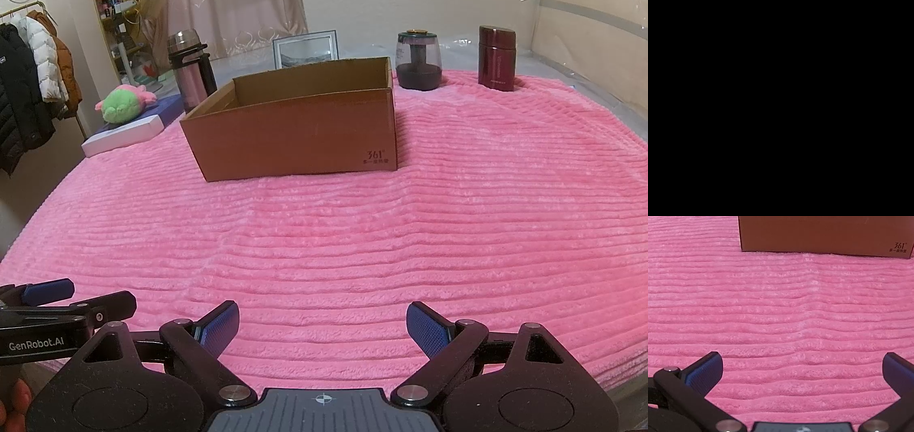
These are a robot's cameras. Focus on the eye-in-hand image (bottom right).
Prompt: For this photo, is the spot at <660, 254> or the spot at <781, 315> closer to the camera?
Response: spot at <781, 315>

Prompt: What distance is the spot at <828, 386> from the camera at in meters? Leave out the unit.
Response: 0.261

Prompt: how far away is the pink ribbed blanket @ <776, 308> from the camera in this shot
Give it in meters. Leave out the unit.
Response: 0.349

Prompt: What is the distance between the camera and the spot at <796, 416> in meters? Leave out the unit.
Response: 0.239

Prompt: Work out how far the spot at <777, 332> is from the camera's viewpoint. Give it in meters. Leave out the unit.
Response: 0.318

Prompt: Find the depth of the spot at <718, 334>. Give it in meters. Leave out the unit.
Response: 0.313

